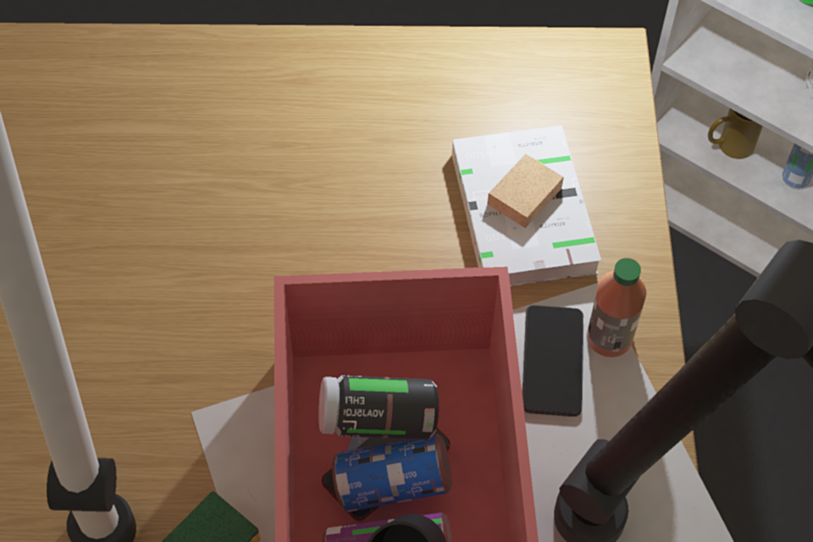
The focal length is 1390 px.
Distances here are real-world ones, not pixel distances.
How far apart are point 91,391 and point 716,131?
147.4 cm

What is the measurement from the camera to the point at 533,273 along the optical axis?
67.77 inches

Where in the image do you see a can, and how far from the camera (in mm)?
(391, 472), 1502 mm

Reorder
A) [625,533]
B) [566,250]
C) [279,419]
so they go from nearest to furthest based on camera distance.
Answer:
[279,419] < [625,533] < [566,250]

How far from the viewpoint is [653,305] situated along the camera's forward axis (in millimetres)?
1722

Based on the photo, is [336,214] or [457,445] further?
[336,214]

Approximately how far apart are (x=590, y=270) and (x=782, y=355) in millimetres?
697

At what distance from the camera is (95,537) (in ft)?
4.958

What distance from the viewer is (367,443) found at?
5.262 ft

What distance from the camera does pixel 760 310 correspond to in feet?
3.365

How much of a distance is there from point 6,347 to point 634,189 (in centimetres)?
81.9

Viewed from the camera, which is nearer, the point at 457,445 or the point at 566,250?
the point at 457,445

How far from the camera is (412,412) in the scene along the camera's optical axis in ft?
4.848

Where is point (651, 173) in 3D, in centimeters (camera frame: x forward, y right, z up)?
(183.1, 32.3, 12.9)

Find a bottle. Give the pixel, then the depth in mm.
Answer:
(616, 309), 1590 mm

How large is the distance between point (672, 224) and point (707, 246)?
0.082 metres

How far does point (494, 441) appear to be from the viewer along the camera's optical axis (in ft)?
5.303

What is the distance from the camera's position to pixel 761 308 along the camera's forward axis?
3.358ft

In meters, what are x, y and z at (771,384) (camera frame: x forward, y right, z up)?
(2.638, 0.692, -0.215)
